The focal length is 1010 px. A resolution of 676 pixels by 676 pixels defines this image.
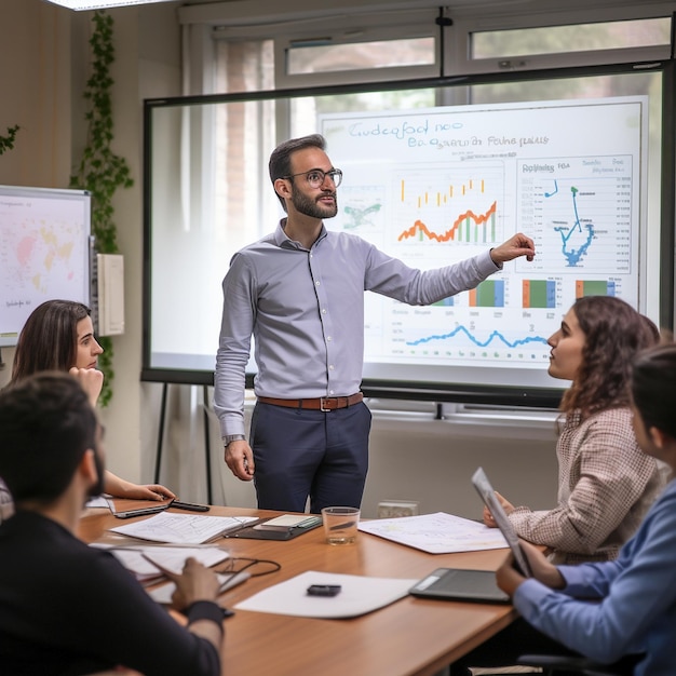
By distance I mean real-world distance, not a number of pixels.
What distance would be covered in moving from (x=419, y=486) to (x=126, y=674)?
2906 millimetres

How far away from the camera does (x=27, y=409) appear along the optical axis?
4.72 ft

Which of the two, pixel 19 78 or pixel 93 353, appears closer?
pixel 93 353

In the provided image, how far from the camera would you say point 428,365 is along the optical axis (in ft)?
13.4

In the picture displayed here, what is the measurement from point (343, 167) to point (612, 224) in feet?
3.70

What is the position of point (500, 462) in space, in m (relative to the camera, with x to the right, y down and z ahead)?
(0.67, 0.51, 4.16)

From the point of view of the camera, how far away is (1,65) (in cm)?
428

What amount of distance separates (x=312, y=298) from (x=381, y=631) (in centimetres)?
171

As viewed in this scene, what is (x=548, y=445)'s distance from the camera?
4086 millimetres

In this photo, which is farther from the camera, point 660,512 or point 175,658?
point 660,512

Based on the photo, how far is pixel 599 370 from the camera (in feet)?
7.50

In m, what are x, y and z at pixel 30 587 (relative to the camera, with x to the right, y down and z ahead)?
(-0.42, 0.34, 1.39)

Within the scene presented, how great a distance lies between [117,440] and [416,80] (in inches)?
82.7

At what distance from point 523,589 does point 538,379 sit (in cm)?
218

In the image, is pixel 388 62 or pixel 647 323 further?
pixel 388 62

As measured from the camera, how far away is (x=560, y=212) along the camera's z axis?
3.87 m

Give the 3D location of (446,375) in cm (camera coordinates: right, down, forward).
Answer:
(44, 15, 405)

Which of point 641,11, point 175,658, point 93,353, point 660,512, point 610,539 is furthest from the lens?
point 641,11

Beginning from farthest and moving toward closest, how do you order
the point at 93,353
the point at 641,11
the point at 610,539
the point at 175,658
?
the point at 641,11, the point at 93,353, the point at 610,539, the point at 175,658

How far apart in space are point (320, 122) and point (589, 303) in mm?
2185

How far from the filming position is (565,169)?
3.86 meters

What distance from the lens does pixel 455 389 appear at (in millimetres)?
4008

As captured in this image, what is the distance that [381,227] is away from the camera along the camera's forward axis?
164 inches
